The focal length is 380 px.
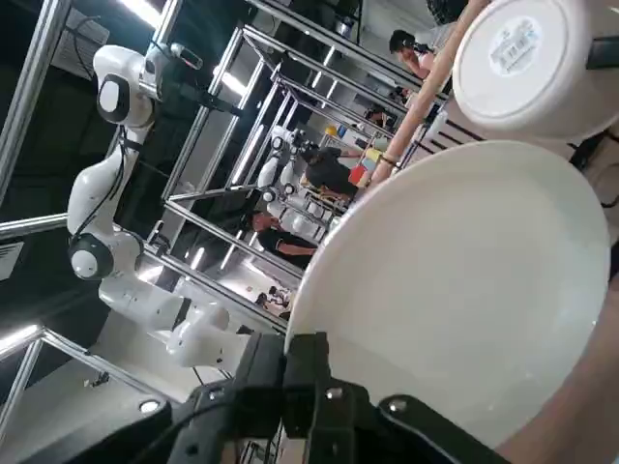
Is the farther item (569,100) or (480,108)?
(480,108)

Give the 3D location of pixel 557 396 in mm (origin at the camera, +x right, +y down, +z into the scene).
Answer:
(165, 108, 250)

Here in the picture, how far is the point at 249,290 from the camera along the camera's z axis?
21.721 feet

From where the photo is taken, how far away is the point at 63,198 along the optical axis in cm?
384.7

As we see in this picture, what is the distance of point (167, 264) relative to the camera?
5.853ft

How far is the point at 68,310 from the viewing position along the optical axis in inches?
188.62

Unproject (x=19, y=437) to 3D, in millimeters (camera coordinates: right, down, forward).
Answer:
(-3332, 2296, 4241)

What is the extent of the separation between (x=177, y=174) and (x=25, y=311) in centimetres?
310.0

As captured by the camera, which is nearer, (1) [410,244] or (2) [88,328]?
(1) [410,244]

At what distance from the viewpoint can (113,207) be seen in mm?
988

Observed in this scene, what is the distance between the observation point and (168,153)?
514.3cm

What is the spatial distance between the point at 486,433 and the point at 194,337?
0.847 meters

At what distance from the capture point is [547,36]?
0.706ft

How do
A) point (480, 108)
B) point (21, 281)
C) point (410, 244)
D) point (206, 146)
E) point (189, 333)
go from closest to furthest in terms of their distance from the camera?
point (410, 244) → point (480, 108) → point (189, 333) → point (21, 281) → point (206, 146)

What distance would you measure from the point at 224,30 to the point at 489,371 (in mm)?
5153

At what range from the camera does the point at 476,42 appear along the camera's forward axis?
253 mm

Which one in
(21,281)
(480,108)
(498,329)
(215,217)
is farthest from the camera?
(215,217)

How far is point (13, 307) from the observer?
12.722 ft

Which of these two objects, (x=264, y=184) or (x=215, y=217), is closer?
(x=264, y=184)

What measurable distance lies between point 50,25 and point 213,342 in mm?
1000

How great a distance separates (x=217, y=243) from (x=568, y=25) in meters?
6.817

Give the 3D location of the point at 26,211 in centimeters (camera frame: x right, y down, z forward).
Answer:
(-267.2, -23.2, 346.4)

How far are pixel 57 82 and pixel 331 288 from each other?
401.3 centimetres
